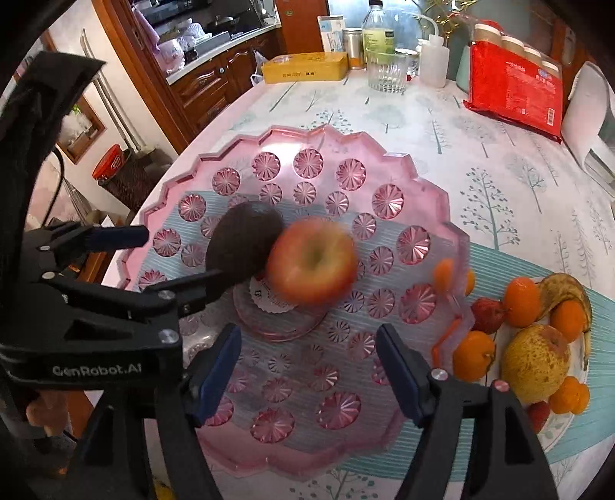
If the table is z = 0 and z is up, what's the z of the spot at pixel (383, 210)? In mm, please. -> 38 mm
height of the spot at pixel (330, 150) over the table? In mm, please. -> 56 mm
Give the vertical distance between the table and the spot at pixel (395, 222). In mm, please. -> 40 mm
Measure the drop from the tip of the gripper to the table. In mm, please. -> 61 mm
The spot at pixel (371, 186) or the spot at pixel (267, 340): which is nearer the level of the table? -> The spot at pixel (267, 340)
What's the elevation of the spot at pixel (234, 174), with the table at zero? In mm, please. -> 46 mm
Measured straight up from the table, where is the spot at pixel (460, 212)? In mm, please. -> 0 mm
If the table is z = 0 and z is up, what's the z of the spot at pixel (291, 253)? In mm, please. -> 63 mm
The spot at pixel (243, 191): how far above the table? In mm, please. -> 32 mm
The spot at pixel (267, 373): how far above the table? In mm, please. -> 17 mm
